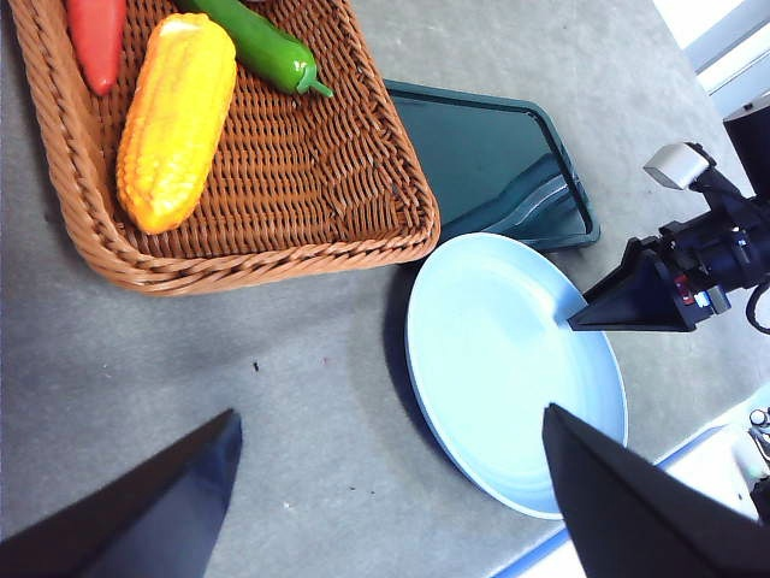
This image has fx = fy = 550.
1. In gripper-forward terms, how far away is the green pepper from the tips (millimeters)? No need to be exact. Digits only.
266
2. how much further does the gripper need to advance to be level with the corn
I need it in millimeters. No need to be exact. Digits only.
185
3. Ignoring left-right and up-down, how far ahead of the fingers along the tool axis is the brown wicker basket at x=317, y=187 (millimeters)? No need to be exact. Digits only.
253
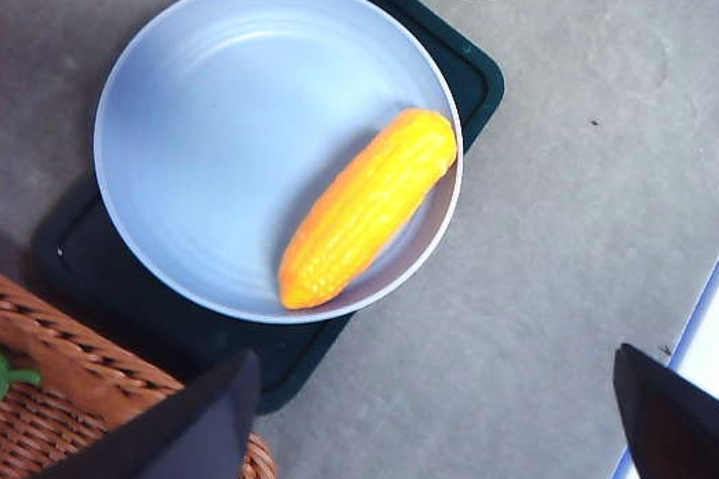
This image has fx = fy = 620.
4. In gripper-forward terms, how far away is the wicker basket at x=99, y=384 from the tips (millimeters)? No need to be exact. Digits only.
143
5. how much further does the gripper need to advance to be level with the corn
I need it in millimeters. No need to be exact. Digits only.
228
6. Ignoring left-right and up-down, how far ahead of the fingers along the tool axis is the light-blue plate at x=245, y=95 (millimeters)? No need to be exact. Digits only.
280
